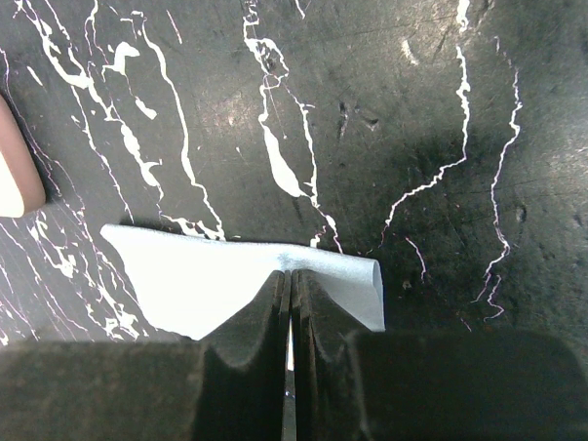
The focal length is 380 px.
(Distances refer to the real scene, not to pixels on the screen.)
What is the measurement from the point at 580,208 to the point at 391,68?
63 mm

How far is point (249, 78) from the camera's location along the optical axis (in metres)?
0.129

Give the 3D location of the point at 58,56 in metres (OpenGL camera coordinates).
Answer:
(-0.102, 0.071, -0.168)

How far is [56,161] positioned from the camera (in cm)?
20.1

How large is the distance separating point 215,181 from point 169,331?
107mm

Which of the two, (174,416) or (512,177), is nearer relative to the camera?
(174,416)

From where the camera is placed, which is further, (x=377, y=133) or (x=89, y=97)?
(x=89, y=97)

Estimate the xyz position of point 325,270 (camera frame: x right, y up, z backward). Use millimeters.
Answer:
(12, -19, -142)

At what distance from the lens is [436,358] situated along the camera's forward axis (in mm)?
36

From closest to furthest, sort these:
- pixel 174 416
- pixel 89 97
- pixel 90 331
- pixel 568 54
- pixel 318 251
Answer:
pixel 174 416 → pixel 568 54 → pixel 318 251 → pixel 89 97 → pixel 90 331

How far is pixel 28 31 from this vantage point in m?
0.170

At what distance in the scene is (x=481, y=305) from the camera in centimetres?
12.3

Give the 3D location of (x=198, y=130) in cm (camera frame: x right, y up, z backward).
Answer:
(-3.7, 3.5, -14.8)

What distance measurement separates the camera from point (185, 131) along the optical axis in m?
0.151

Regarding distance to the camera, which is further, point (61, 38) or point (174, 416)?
point (61, 38)

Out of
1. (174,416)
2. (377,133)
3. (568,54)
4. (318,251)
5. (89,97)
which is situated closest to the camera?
(174,416)

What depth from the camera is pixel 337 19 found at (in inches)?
4.27

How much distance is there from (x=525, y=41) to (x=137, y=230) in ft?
0.556

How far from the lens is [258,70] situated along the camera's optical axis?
0.126m

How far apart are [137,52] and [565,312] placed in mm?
171

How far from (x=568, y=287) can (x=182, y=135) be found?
141mm

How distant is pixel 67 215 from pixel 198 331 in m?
0.100

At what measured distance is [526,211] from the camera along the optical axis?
0.105m
